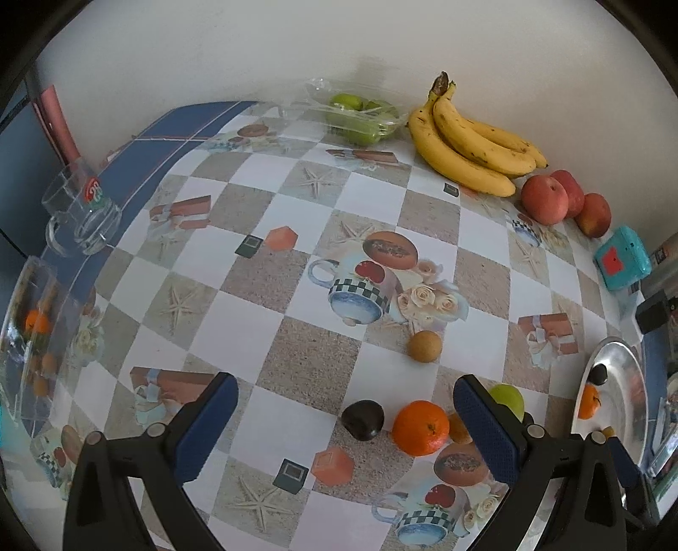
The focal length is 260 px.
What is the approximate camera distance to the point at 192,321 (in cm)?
20.1

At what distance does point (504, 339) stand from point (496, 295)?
0.150ft

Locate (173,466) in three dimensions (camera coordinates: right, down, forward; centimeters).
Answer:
(-4.9, 4.9, 5.2)

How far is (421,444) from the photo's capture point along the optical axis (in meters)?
0.14

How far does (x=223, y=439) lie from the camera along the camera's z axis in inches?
6.42

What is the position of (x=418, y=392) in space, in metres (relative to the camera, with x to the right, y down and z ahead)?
(0.059, 0.074, 0.190)

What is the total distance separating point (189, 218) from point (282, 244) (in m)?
0.12

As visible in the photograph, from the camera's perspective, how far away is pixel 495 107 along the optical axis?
28.0 cm

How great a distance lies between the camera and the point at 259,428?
0.17 meters

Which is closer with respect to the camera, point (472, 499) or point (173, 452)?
point (173, 452)

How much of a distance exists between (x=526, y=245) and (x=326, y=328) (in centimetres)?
26.0

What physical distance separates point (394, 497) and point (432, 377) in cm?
10.2

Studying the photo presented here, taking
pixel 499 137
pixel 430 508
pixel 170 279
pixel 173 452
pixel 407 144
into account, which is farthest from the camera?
pixel 407 144

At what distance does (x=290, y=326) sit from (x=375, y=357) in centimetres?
7.3

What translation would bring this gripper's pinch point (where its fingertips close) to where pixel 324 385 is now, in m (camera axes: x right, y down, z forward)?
(-0.014, 0.031, 0.058)

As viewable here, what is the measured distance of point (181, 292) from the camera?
21.3 centimetres

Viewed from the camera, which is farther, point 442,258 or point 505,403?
point 442,258

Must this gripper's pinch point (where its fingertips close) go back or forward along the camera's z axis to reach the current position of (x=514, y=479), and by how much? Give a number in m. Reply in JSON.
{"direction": "back", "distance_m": 0.078}

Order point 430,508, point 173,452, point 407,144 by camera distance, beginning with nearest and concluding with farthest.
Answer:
1. point 173,452
2. point 430,508
3. point 407,144

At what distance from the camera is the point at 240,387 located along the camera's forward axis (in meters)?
0.18

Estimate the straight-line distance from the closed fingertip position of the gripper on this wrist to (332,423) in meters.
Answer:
0.07

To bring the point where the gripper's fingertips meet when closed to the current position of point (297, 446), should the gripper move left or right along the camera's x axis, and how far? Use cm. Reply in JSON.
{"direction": "left", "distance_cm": 3.4}

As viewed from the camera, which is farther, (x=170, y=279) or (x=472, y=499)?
(x=170, y=279)

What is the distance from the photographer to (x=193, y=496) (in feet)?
0.45

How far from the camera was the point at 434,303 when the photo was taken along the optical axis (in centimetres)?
22.3

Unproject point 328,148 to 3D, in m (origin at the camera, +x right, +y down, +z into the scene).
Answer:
(-0.020, -0.200, 0.308)

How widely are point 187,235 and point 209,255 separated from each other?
0.04m
